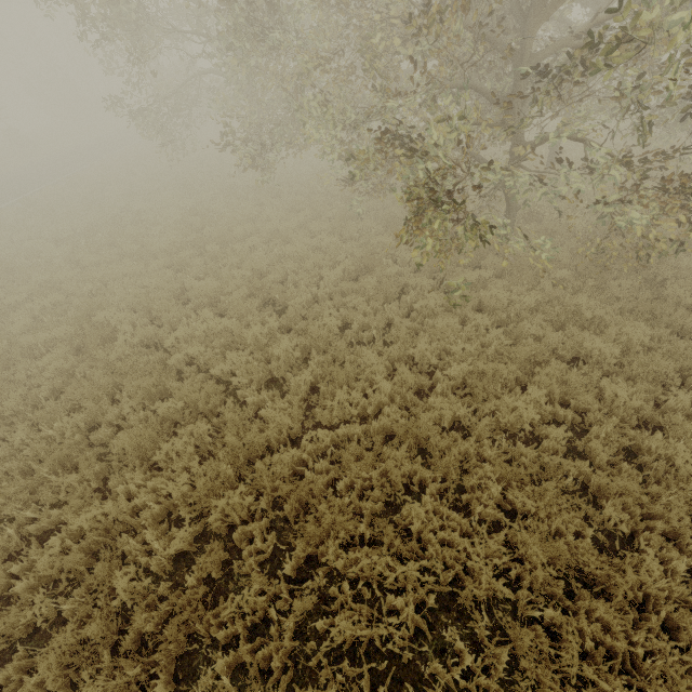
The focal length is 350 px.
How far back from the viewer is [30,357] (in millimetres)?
8344

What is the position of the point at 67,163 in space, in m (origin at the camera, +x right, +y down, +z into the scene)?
(-19.80, -12.96, 24.61)

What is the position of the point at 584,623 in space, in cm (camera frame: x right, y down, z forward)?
(248, 288, 360)

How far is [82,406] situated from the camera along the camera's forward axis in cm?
704

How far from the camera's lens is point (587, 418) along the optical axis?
5516 mm

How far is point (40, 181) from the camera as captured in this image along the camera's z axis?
21.7 metres

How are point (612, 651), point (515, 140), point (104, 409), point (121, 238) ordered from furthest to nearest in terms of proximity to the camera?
point (121, 238), point (515, 140), point (104, 409), point (612, 651)

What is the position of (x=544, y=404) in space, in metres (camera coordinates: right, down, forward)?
(3.21, 0.95, 5.60)

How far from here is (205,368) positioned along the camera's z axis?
7762mm

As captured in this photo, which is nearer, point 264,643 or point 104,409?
point 264,643

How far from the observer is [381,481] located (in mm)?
4902

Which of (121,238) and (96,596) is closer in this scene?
(96,596)

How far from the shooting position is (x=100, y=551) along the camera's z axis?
464cm

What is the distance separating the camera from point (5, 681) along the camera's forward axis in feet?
13.1

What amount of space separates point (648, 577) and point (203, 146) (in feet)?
92.6

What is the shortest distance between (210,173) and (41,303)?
12.7 metres

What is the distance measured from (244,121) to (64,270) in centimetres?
794

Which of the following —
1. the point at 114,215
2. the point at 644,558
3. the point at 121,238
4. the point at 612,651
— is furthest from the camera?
the point at 114,215

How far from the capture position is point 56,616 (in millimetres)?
4539

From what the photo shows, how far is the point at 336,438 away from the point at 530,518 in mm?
2984

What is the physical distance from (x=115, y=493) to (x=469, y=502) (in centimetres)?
551

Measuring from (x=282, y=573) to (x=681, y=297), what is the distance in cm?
873

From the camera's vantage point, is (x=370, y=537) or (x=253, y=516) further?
(x=253, y=516)
